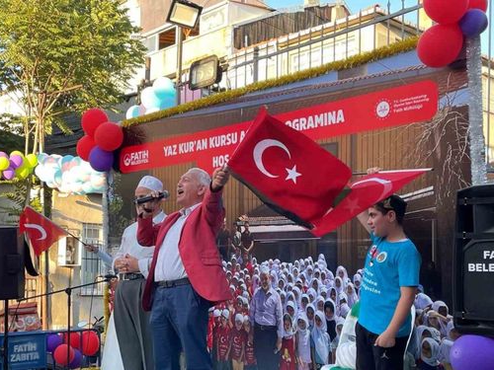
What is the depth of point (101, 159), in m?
7.945
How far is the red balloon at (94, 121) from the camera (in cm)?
792.2
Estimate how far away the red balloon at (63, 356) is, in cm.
882.8
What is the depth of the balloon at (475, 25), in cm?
436.3
